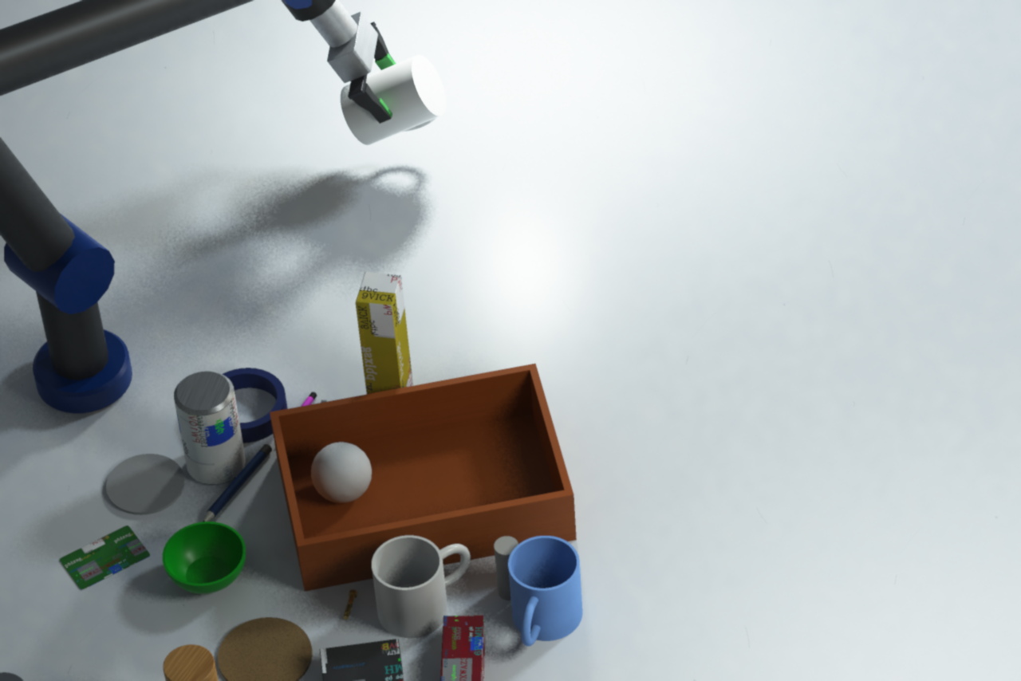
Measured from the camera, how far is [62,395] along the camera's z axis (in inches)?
145.36

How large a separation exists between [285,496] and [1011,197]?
0.953 metres

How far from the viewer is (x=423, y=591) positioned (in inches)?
134.36

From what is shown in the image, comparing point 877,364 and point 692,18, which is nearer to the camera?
point 877,364

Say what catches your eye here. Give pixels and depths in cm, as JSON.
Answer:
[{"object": "can", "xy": [210, 427], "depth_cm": 355.6}, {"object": "bowl", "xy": [204, 557], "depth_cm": 355.0}]

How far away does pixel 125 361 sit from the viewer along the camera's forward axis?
3.721m

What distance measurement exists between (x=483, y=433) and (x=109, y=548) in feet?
1.429

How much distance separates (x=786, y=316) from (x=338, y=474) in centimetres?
57.5

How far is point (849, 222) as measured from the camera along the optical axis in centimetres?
386.5

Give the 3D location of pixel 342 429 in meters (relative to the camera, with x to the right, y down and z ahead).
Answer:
(-0.187, 0.099, 3.629)

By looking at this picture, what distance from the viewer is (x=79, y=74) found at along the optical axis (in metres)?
4.124

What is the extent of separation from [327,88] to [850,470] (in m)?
0.901

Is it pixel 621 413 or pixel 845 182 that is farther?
pixel 845 182

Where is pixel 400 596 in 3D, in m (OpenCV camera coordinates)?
(-0.116, 0.268, 3.414)

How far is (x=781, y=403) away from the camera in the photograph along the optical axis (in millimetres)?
3669

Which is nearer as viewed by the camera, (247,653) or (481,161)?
(247,653)

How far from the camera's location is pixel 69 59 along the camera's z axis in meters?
3.451

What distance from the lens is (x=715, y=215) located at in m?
3.885
